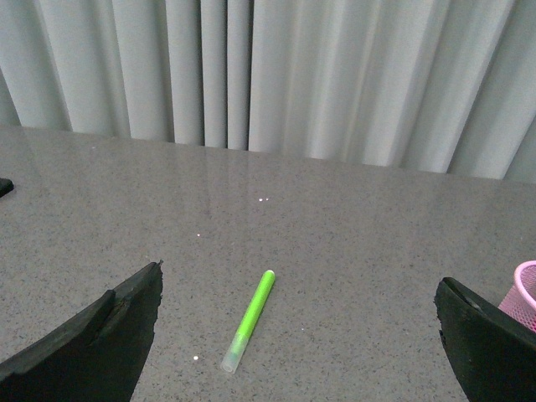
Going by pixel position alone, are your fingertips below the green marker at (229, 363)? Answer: no
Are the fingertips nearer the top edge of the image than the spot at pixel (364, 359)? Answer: yes
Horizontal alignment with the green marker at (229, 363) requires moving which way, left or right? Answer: left
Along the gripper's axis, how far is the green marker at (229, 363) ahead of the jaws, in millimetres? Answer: 122 mm
